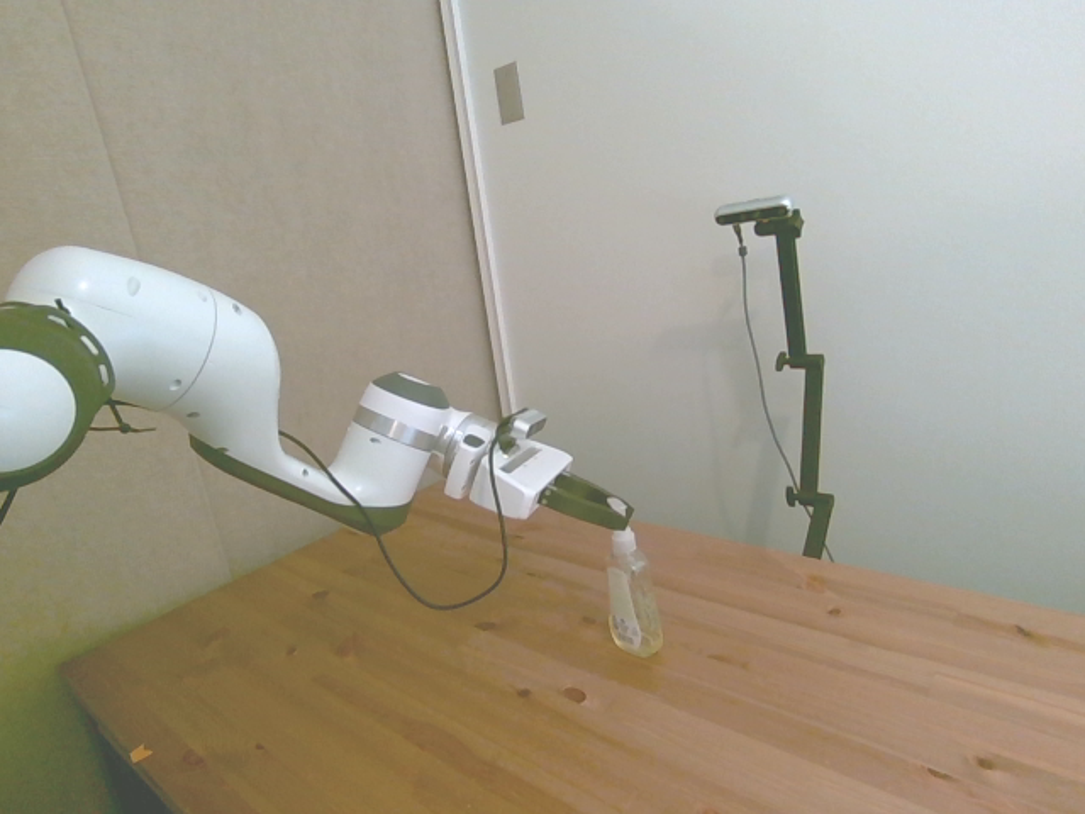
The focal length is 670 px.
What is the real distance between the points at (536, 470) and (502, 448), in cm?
4.9
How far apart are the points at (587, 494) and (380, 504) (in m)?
0.248
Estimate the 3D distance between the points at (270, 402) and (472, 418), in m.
0.274
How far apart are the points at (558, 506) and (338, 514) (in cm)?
24.1
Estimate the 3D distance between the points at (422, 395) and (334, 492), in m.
0.135
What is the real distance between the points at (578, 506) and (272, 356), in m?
0.368
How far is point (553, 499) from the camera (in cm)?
76.9
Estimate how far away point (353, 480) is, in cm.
70.9
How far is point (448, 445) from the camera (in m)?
0.799
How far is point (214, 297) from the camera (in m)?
0.545
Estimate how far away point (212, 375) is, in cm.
53.4
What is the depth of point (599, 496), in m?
0.813
